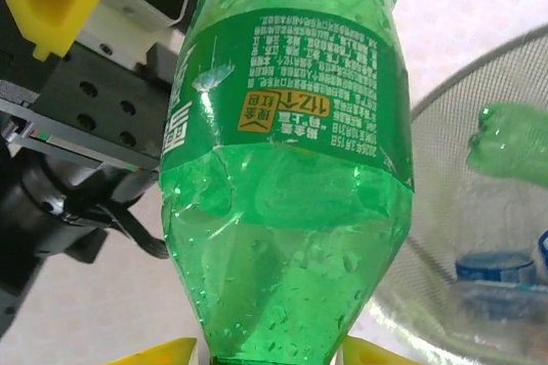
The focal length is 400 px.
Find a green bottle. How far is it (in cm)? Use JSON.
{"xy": [288, 192], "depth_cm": 6.6}
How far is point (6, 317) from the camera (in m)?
0.222
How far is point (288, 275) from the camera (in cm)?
6.8
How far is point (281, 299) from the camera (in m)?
0.068
